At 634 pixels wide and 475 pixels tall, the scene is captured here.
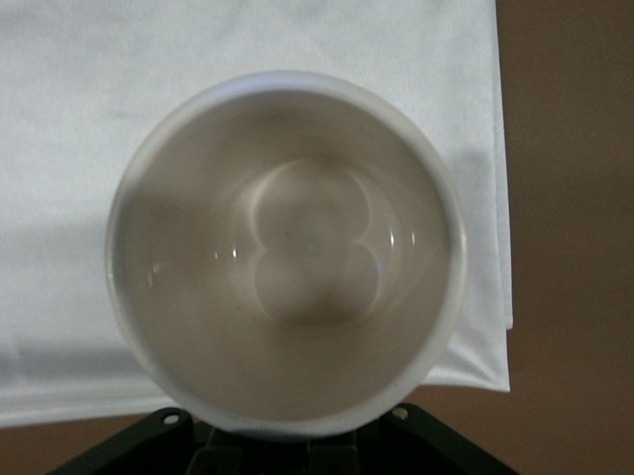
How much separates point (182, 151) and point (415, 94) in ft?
0.640

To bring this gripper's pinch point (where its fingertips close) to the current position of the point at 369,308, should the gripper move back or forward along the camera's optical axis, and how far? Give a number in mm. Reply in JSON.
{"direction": "forward", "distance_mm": 22}

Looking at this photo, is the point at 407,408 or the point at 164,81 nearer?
the point at 407,408

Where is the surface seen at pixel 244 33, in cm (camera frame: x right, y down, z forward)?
(-5.1, -14.1, 26.0)

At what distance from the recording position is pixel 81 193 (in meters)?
0.270

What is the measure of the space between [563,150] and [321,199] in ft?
0.643

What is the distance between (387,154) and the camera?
5.12 inches

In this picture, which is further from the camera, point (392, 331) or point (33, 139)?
point (33, 139)

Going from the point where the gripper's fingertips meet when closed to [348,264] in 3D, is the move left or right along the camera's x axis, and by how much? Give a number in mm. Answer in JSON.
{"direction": "right", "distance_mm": 25}

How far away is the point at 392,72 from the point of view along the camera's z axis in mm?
262

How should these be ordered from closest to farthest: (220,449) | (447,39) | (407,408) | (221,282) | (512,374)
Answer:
1. (220,449)
2. (407,408)
3. (221,282)
4. (447,39)
5. (512,374)

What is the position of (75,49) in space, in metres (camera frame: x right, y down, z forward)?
(-0.167, -0.130, 0.260)

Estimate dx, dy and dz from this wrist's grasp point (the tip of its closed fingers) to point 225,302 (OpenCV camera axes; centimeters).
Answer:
(-3.1, -3.2, 0.5)

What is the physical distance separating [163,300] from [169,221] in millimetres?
27

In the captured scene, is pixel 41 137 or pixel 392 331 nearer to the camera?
pixel 392 331

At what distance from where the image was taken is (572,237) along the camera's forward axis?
0.276 m

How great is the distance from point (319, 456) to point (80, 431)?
0.287m

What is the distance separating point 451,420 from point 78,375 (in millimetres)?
279

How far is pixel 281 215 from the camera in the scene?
19.0cm

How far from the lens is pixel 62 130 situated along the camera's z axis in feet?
0.873

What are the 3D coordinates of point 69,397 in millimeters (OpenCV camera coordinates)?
(-183, 116, 279)

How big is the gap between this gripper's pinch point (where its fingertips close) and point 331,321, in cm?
3.6

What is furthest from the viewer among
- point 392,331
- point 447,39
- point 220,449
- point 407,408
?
point 447,39

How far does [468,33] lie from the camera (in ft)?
0.842

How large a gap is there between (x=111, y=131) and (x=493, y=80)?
0.267 m

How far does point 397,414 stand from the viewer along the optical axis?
11.1cm

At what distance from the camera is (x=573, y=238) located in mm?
276
